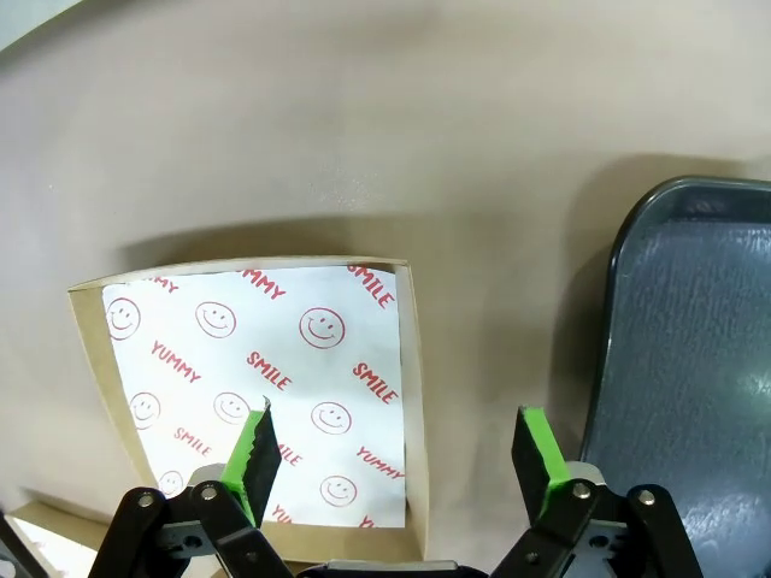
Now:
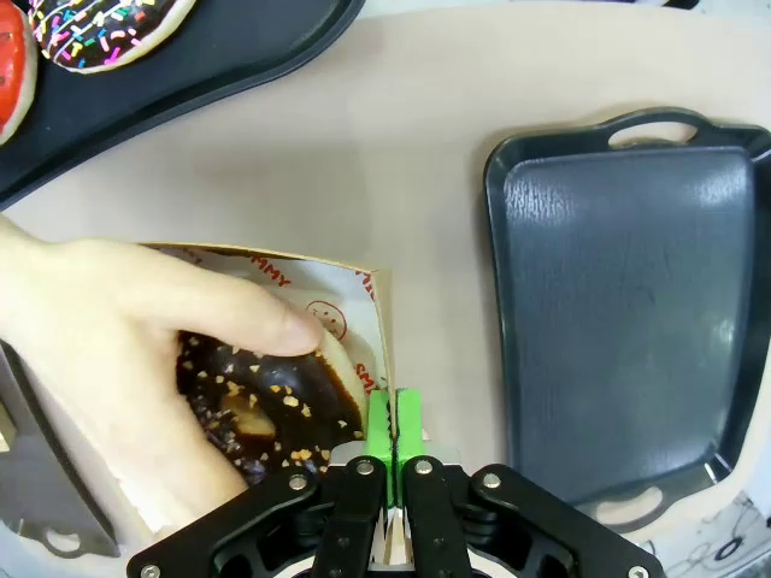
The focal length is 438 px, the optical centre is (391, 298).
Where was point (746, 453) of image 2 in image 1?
out of view
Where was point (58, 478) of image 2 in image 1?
out of view
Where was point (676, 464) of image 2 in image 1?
out of view
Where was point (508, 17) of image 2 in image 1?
out of view
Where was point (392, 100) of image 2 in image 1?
[437, 64]
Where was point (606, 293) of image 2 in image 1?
[722, 436]
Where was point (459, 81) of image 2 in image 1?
[576, 47]
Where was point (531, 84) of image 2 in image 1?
[699, 83]
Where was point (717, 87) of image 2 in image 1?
out of view
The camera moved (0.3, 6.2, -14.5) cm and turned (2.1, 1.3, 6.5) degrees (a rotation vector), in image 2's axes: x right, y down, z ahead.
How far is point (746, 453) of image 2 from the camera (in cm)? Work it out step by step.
Match in image 1: out of view, so can't triangulate
Depth ≈ 39.7 cm
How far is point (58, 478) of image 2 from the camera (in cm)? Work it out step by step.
Match in image 1: out of view, so can't triangulate
Depth ≈ 39.7 cm
